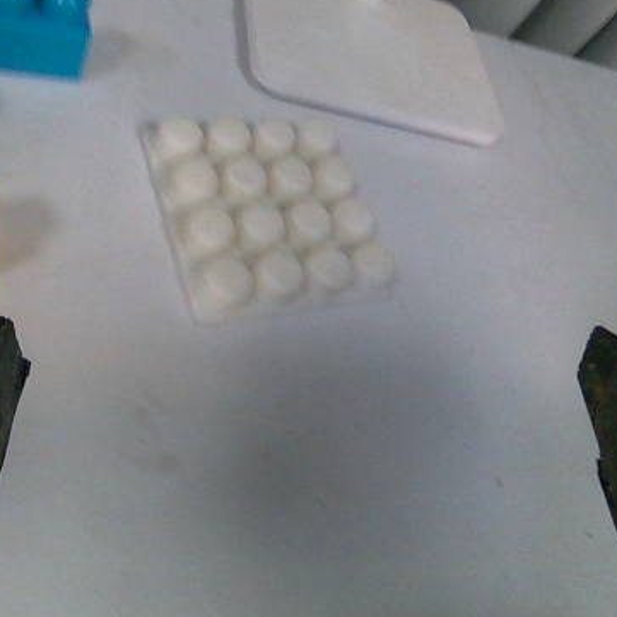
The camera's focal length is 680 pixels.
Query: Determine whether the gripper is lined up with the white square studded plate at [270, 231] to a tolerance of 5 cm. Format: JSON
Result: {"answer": false}
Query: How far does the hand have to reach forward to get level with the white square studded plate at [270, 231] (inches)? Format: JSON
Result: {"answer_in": 9.7}
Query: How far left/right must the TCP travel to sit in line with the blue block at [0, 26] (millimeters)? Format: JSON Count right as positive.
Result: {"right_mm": -136}
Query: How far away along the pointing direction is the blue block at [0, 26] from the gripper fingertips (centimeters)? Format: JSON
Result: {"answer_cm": 30.0}
